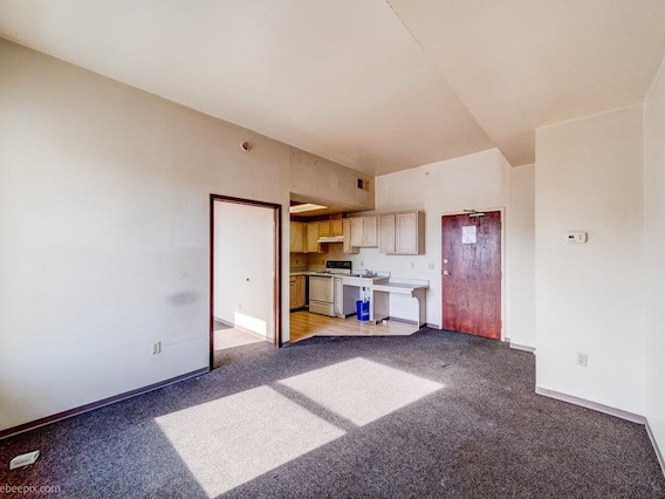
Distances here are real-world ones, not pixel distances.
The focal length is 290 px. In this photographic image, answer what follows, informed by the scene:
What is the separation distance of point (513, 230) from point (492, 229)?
325mm

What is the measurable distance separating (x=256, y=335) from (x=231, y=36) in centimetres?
404

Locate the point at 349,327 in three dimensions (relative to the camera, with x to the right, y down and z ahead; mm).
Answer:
(316, 1423, 5327)

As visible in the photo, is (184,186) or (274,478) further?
(184,186)

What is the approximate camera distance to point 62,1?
75.5 inches

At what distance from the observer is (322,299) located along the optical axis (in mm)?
6336

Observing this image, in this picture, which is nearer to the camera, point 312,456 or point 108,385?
point 312,456

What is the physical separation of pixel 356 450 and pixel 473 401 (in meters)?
1.32

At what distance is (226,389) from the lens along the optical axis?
9.85ft

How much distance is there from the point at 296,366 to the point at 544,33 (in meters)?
3.67

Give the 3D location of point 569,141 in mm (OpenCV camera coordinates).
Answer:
(2188, -997, 2657)

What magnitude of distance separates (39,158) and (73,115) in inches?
18.6

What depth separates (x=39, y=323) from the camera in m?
2.38

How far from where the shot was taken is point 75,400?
2538 millimetres

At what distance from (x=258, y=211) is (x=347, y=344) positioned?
2.48m

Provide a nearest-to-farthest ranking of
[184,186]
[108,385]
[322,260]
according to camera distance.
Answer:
1. [108,385]
2. [184,186]
3. [322,260]

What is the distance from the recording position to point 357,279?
5602mm

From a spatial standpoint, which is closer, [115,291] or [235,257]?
[115,291]

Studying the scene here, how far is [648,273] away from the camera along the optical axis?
2.20 meters

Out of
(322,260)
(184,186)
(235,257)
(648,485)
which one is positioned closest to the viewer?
(648,485)

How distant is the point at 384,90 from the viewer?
2811 millimetres

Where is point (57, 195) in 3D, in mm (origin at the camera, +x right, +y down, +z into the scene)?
(-2276, -451, 2465)

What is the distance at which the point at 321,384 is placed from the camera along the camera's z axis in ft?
10.0
